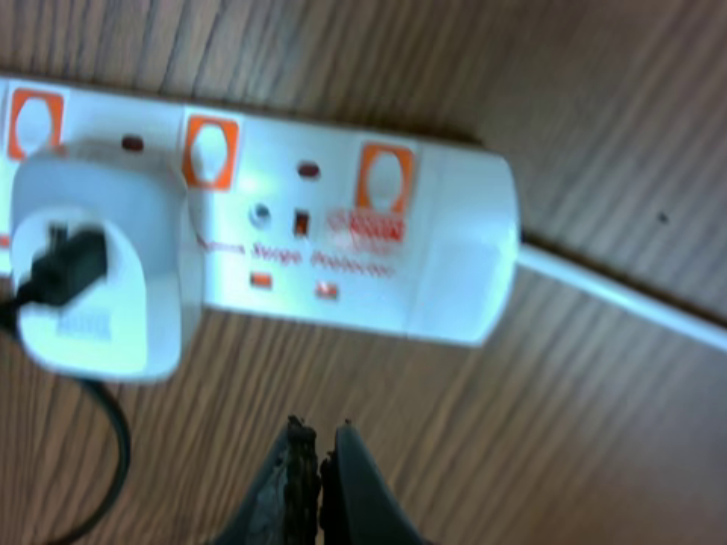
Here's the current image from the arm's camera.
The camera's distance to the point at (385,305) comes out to 0.17 metres.
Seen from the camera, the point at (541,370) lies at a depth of 0.22 metres.
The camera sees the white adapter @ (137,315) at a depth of 0.14 metres.
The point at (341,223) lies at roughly 0.16 metres from the camera.
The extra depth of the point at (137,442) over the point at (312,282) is 0.06 metres.
